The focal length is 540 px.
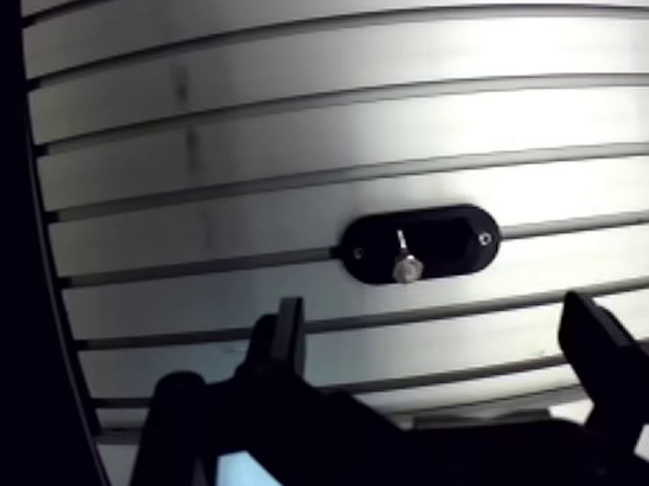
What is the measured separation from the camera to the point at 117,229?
355 millimetres

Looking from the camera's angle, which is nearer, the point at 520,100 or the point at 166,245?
the point at 520,100

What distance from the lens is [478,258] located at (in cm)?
33.3

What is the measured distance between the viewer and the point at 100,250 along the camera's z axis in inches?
14.12

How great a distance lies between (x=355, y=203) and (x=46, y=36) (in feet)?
0.84

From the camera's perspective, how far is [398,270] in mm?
298

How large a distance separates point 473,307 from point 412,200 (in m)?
0.09

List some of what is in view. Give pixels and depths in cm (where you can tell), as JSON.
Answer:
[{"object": "black oval holder", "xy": [444, 243], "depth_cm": 32.8}, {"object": "slotted table", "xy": [310, 127], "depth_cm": 33.6}, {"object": "small silver bolt", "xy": [406, 264]}]

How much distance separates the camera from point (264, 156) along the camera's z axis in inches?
13.42

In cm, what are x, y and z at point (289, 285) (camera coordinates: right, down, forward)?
(-2.3, 2.8, 35.7)

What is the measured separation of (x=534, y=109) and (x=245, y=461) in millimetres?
322

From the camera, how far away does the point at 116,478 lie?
0.38 m

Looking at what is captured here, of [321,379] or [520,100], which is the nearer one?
[520,100]

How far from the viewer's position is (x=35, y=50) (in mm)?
331

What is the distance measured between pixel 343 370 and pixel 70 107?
26.9cm

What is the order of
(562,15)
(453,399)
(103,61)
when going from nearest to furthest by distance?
(562,15)
(103,61)
(453,399)

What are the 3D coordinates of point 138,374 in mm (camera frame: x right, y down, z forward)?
(-141, 98, 376)

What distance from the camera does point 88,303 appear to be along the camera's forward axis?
367mm
